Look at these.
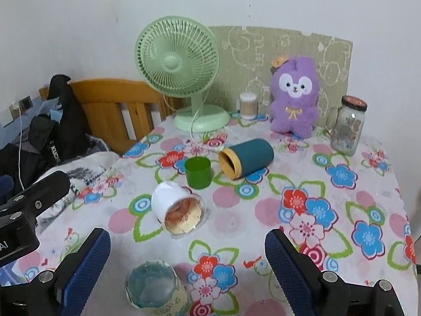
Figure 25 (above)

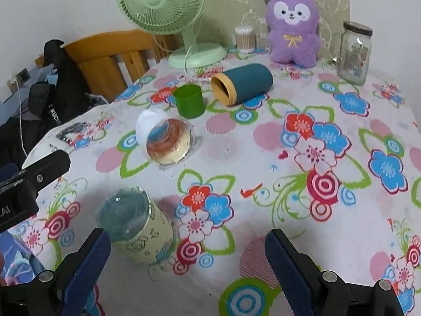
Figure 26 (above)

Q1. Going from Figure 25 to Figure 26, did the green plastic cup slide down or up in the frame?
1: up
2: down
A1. 1

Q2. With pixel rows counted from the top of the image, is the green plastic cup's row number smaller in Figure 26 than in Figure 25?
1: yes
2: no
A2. 1

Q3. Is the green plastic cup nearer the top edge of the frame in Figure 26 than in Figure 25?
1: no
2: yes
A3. 2

